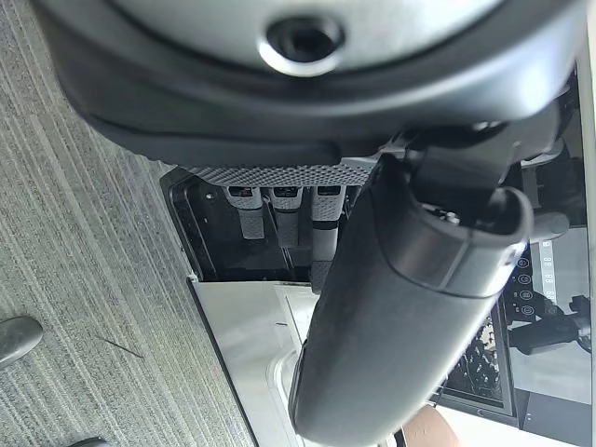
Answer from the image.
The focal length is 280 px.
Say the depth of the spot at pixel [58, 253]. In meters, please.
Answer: About 0.516 m.
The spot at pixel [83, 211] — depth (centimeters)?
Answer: About 54.0 cm.
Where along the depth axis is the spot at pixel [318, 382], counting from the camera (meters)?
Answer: About 0.082 m.
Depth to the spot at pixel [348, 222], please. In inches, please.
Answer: About 2.7 in.
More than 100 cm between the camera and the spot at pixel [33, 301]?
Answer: No.
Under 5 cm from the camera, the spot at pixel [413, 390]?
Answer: No.
